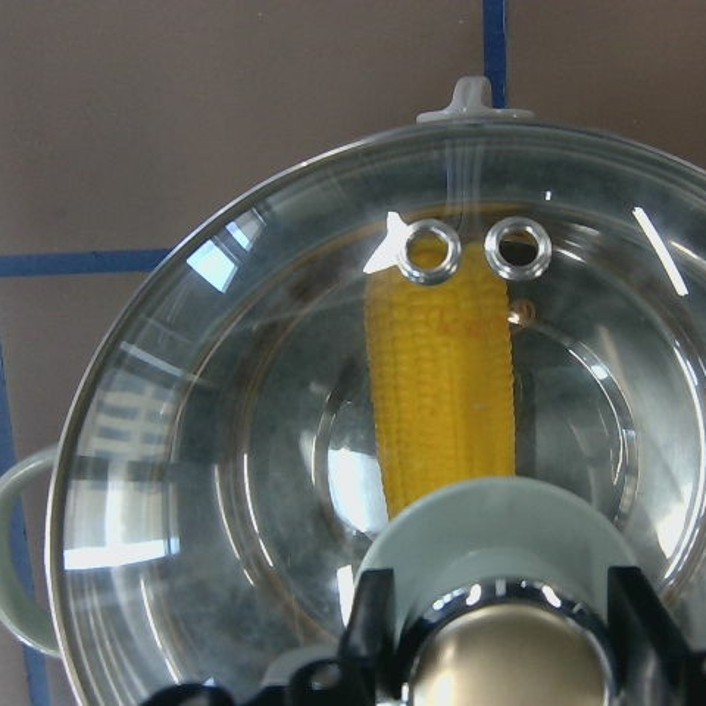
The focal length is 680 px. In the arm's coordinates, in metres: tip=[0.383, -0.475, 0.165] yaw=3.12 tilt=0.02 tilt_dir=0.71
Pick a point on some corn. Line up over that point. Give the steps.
Corn: pixel (440, 337)
Spot straight below the gripper: (500, 604)
Gap right in the image: about -0.015 m
Gap up in the image: about 0.058 m
Image right, in the arm's axes = (cos(yaw), sin(yaw)) = (cos(3.12), sin(3.12)) = (-1.000, 0.022)
Image up, in the arm's axes = (-sin(yaw), cos(yaw)) = (-0.022, -1.000)
Move = gap right * image right + gap up * image up = -0.015 * (-1.000, 0.022) + 0.058 * (-0.022, -1.000) = (0.014, -0.058) m
New position = tip + move = (0.383, -0.475) + (0.014, -0.058) = (0.397, -0.533) m
Length of the move = sqrt(0.014^2 + (-0.058)^2) = 0.060 m
Already lined up (within 0.02 m)? 0.060 >= 0.02, so no
